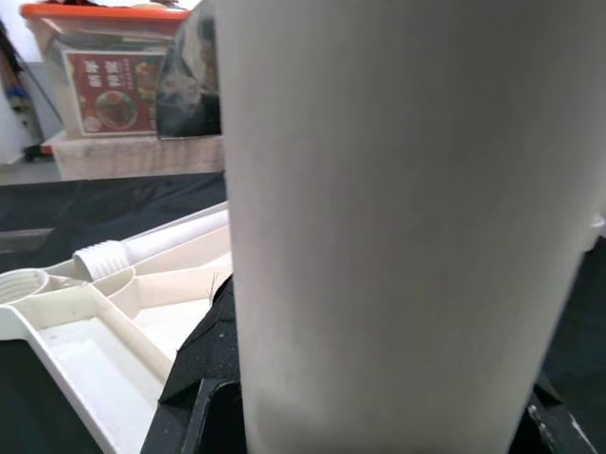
> Depth of the point at (278, 351) from the viewer in meters? Roughly is fine.
About 0.06 metres.
> Which is the far one, the point at (584, 370) or the point at (178, 296)?
The point at (178, 296).
> Estimate the distance between the camera and the point at (111, 138). Use meters. Roughly is fine.
About 0.94 metres.
> Which has the larger depth value, the point at (16, 412) or the point at (11, 231)?
The point at (11, 231).
> camera to the point at (216, 371) distance pls
Use meters. Roughly is fine.
About 0.06 metres.
> What distance separates the point at (11, 231) from the point at (584, 370) in meters? Roughly is fine.
About 0.64 metres.
